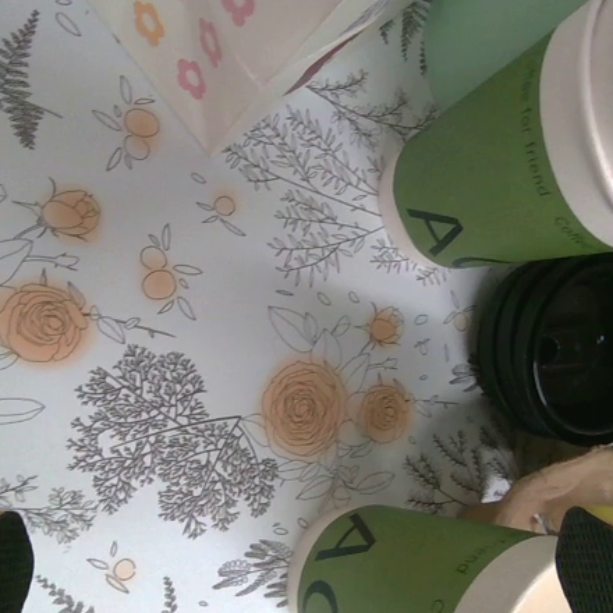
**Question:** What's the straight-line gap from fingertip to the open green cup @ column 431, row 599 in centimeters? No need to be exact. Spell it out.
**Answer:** Seven centimetres.

